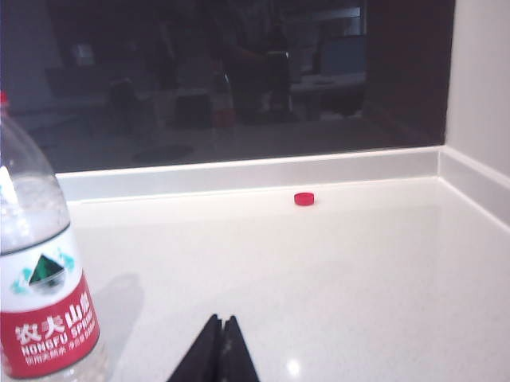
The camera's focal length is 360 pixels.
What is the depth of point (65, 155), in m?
0.672
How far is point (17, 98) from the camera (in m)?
0.636
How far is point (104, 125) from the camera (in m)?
0.657
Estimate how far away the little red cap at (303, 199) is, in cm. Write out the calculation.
Physical span: about 3.3 cm
Endpoints: (294, 199), (314, 199)
Span in pixels = 314 - 294 = 20 px
Distance from the camera = focal length * physical span / span in pixels = 360 * 3.3 / 20 = 59.4 cm
